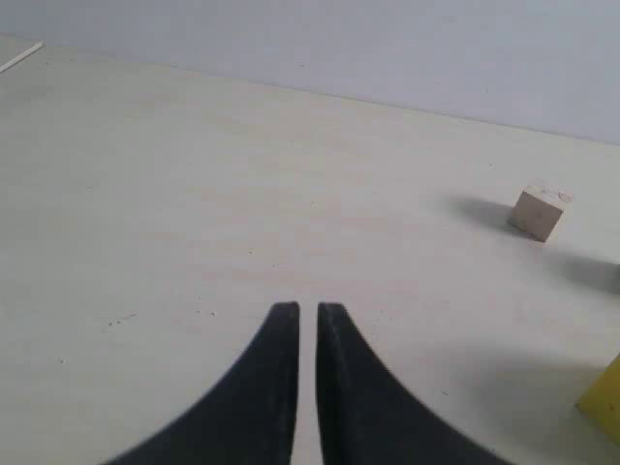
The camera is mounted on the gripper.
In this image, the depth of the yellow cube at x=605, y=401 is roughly 29.6 cm.
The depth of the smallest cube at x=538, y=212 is 45.4 cm.
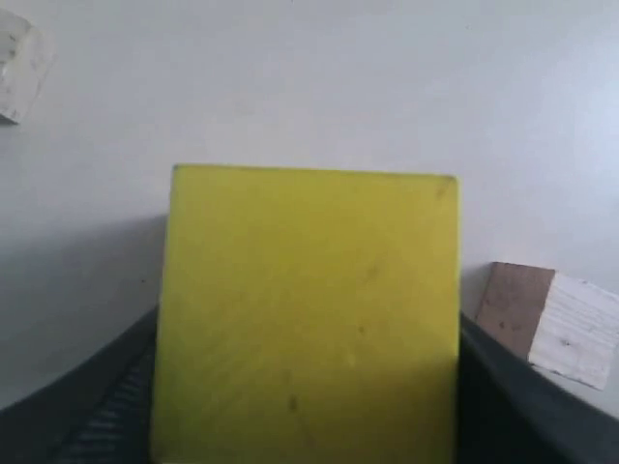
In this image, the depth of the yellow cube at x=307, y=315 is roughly 8.3 cm.
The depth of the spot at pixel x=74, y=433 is 6.1 cm.
